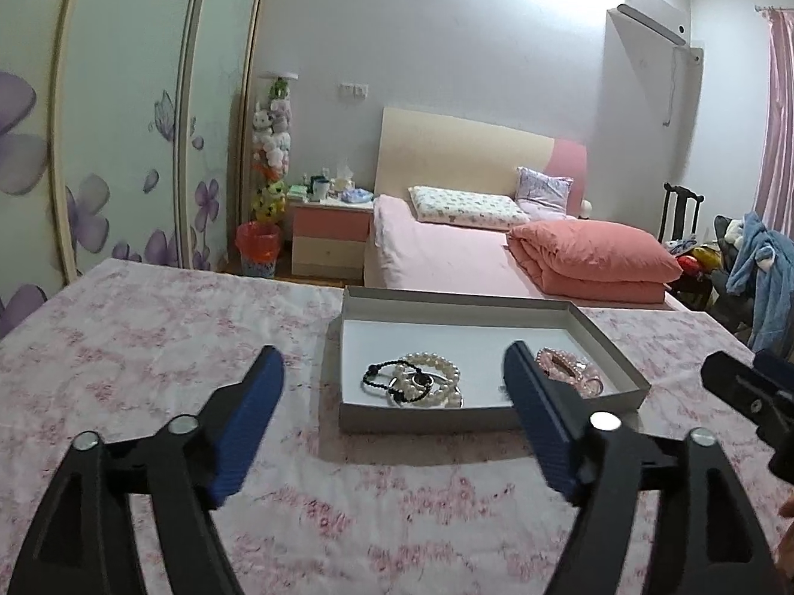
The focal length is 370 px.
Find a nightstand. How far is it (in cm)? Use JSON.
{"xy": [330, 233], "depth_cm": 210.2}
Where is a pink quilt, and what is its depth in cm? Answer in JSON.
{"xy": [350, 538], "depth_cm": 18.7}
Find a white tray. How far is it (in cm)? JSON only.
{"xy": [383, 324], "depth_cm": 44.5}
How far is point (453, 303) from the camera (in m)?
0.478
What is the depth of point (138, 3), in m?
0.771
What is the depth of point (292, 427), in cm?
27.4
